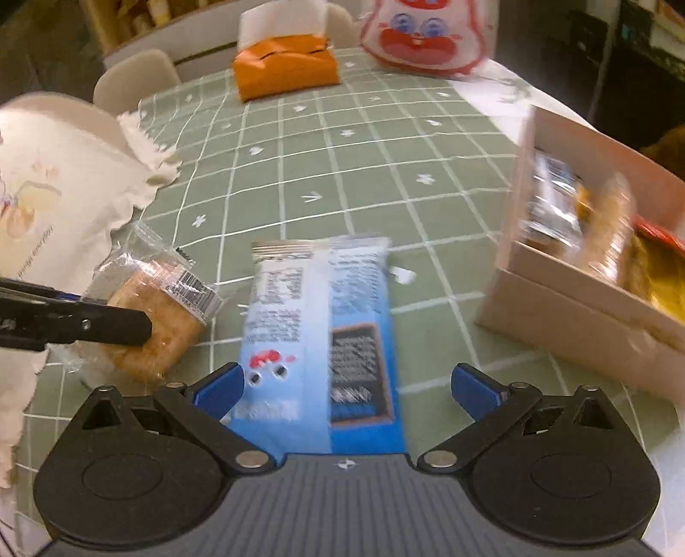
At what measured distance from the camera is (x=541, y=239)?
0.585 ft

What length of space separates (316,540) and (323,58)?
0.51 metres

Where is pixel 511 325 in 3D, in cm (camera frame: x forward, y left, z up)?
(16.4, -9.3, -2.0)

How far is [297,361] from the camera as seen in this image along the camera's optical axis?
0.16 meters

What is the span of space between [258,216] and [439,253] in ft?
0.48

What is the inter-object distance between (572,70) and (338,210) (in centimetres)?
232.5

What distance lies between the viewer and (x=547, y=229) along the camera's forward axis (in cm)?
18.0

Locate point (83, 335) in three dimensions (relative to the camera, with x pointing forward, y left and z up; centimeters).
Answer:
(10.7, 11.9, -2.1)

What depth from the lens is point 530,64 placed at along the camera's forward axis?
159.0 centimetres

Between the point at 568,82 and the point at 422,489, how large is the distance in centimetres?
247.4

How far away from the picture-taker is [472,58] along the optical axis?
371 millimetres

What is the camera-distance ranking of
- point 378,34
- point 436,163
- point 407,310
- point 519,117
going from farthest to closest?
point 378,34, point 519,117, point 436,163, point 407,310

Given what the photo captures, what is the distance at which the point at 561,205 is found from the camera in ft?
0.61

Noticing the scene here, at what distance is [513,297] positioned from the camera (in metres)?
0.15

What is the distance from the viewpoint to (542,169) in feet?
0.69

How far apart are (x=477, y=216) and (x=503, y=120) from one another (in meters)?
0.20

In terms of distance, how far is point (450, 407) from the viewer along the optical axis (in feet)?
0.51

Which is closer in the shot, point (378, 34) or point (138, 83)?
point (378, 34)

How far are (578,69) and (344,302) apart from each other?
242.6cm

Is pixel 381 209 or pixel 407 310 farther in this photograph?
pixel 381 209

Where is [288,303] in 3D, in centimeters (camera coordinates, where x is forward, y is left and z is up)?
(18.2, 3.4, -0.8)

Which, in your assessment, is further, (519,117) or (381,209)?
(519,117)

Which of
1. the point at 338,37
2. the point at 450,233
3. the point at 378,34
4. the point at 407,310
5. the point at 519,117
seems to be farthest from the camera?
the point at 338,37
